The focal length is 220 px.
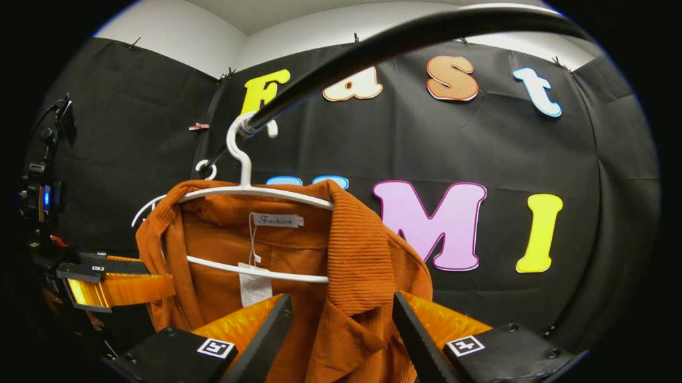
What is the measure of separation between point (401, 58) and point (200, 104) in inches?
39.56

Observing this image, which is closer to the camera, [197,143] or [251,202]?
[251,202]

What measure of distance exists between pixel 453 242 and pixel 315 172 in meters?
0.478

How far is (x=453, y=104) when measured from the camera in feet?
1.960

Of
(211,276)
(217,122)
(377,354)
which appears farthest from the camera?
(217,122)

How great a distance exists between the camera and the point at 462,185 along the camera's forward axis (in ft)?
1.784

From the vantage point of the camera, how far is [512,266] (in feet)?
1.457

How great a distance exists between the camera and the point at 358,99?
2.260 feet

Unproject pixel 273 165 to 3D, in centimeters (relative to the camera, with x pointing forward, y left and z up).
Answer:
(72.4, 23.4, 10.6)

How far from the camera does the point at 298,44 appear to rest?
46.71 inches

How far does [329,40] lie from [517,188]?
1.453 meters

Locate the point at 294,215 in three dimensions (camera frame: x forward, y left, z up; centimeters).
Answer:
(20.7, 4.5, -2.6)

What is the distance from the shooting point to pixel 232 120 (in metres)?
0.844

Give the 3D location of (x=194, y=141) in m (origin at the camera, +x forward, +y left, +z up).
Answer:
(0.859, 0.723, 0.288)

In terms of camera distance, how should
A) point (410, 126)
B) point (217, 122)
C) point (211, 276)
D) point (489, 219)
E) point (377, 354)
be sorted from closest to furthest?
point (377, 354) → point (211, 276) → point (489, 219) → point (410, 126) → point (217, 122)

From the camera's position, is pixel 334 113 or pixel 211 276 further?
pixel 334 113

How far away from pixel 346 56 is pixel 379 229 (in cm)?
14.7

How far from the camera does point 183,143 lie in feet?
2.634

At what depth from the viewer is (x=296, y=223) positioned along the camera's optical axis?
0.209 metres

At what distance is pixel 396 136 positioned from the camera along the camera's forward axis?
62.9cm

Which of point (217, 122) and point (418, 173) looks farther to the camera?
point (217, 122)

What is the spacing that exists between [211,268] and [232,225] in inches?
2.81

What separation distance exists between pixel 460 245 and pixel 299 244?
0.489 m
